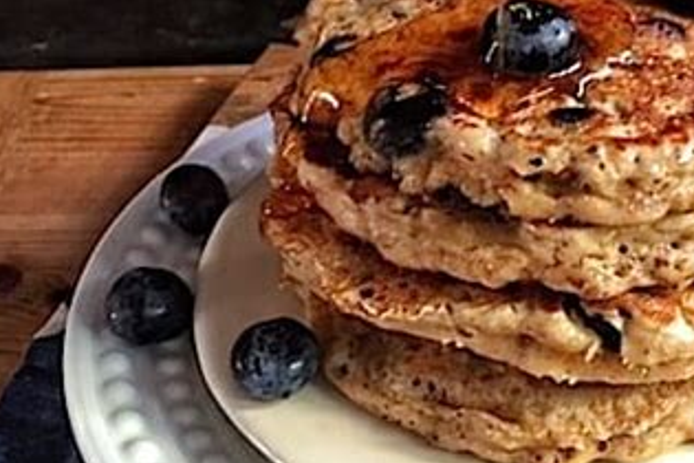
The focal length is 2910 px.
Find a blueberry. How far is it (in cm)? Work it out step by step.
Pixel: (529, 38)
Edge pixels: (483, 34), (580, 40)
Span in pixels = √((580 − 483)² + (40 − 34)²) = 97 px
Actual span ≈ 1.7 cm
Depth = focal length × actual span ÷ span in pixels = 2910 × 1.7 ÷ 97 = 51.0 cm
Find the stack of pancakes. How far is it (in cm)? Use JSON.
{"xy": [562, 199], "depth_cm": 49.5}
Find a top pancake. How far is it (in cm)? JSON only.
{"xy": [598, 111], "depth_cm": 50.4}
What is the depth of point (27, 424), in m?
0.558
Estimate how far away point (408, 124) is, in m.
0.503
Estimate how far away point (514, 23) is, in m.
0.511
